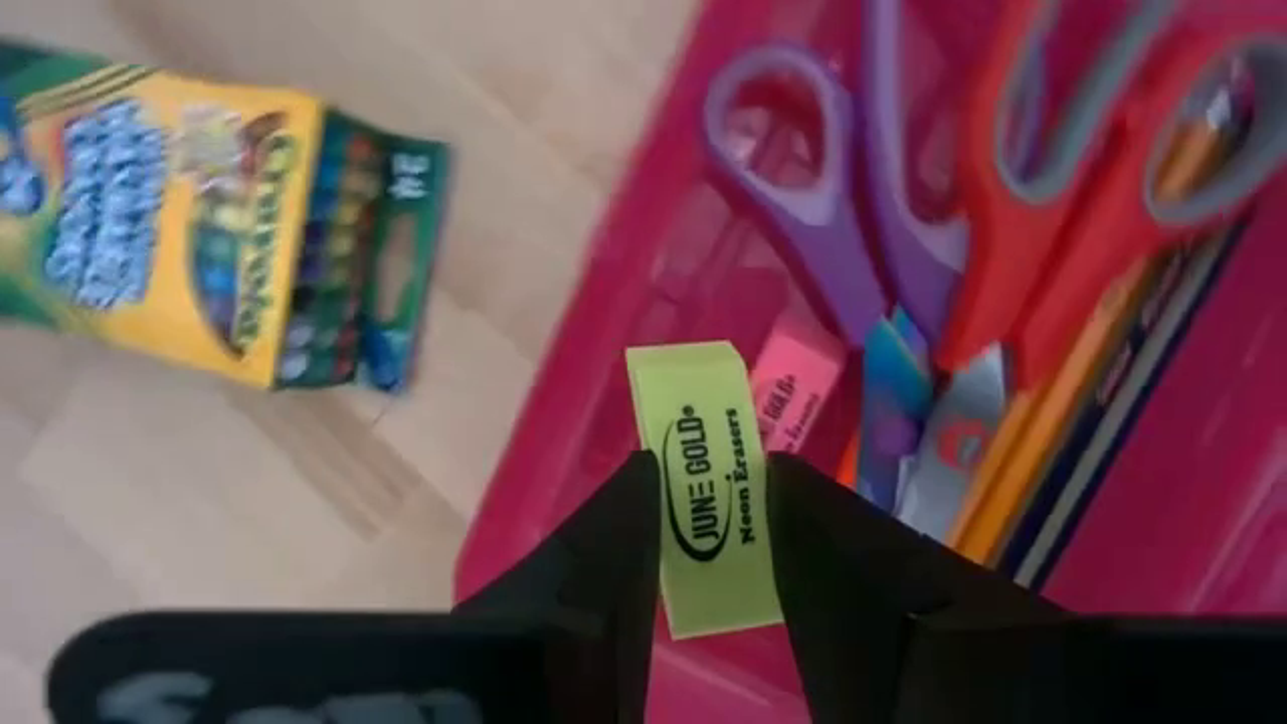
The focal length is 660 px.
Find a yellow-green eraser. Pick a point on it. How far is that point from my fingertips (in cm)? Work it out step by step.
Where the fingertips would meet: at (711, 476), depth: about 10.9 cm
Yellow-green eraser: at (694, 473), depth: about 10.2 cm
Ahead = object depth - fingertip depth = 10.2 - 10.9 = -0.7 cm
Right of the fingertips: about -0.3 cm
Down from the fingertips: about -0.1 cm
Distance = sqrt(ahead^2 + right^2 + down^2) = sqrt((-0.7)^2 + (-0.3)^2 + (-0.1)^2) = 0.8 cm
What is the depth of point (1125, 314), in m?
0.15
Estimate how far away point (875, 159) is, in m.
0.14
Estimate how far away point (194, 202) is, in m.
0.16
